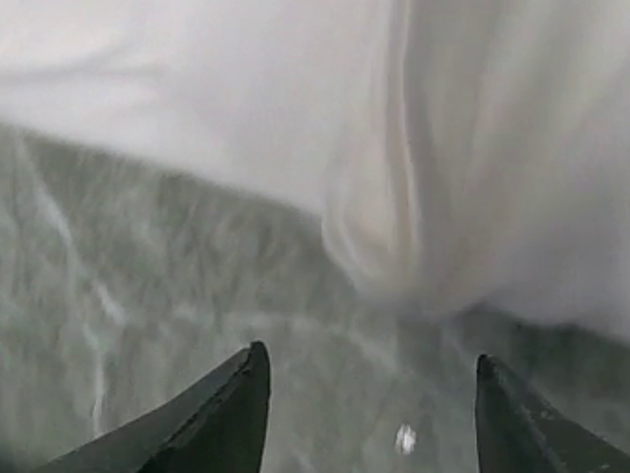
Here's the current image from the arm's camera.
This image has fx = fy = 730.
Operator: Can you tell if the surface at (x=196, y=82) is closer to the camera than the surface at (x=483, y=202)? True or false?
Robot: False
Operator: does the surface at (x=508, y=91) exceed 0.1 m in distance from the camera
True or false?
Robot: True
Operator: Depth of the surface at (x=82, y=213) from the viewer?
Robot: ~0.276 m
Operator: Which is nearest the camera out of the surface at (x=0, y=41) and the surface at (x=372, y=209)?
Robot: The surface at (x=372, y=209)
Operator: What's the distance from my viewpoint to the surface at (x=241, y=74)?
Robot: ~0.242 m
Operator: need distance the surface at (x=508, y=91) to the surface at (x=82, y=213)
Robot: ~0.160 m
